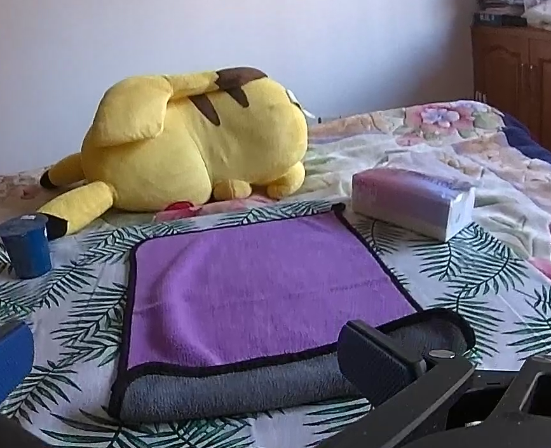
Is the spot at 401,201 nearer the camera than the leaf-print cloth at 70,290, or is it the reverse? The leaf-print cloth at 70,290, it seems.
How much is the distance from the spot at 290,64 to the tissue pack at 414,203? They're about 127.2 centimeters apart.
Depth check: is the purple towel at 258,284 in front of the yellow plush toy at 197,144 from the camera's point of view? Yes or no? yes
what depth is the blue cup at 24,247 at Depth: 49.9 centimeters.
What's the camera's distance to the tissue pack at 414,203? Somewhere near 57.6 centimeters.
